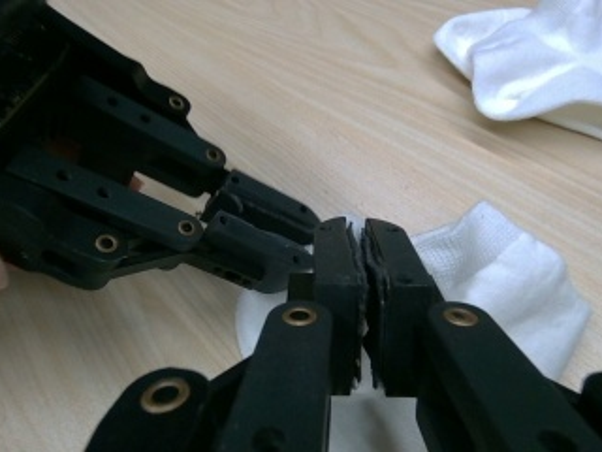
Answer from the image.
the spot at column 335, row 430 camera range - 12.5 centimetres
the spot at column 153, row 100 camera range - 13.6 centimetres
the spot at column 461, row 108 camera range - 19.3 centimetres
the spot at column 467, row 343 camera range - 6.1 centimetres
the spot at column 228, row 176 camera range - 13.9 centimetres
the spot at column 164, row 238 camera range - 11.3 centimetres
